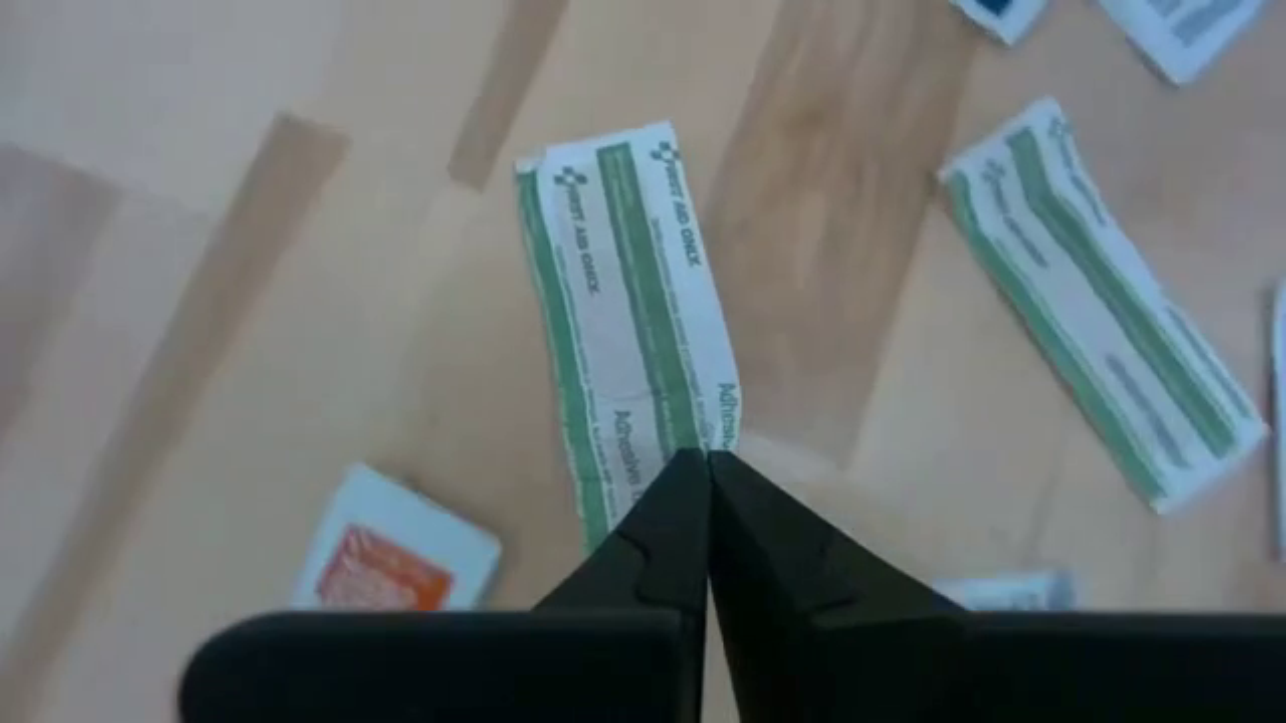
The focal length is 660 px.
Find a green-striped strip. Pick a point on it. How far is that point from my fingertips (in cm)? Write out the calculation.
Where the fingertips would meet: pixel (711, 479), depth ≈ 10.9 cm
Green-striped strip: pixel (1059, 350), depth ≈ 14.2 cm
Forward = object depth - fingertip depth = 14.2 - 10.9 = 3.3 cm
Right of the fingertips ≈ 7.9 cm
Down from the fingertips ≈ -2.2 cm
Distance = √(forward² + right² + down²) = √(3.3² + 7.9² + (-2.2)²) = 8.8 cm
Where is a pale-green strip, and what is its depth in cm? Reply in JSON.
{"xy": [555, 300], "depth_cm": 13.4}
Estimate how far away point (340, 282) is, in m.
0.131
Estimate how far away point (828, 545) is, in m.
0.072
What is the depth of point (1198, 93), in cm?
15.4
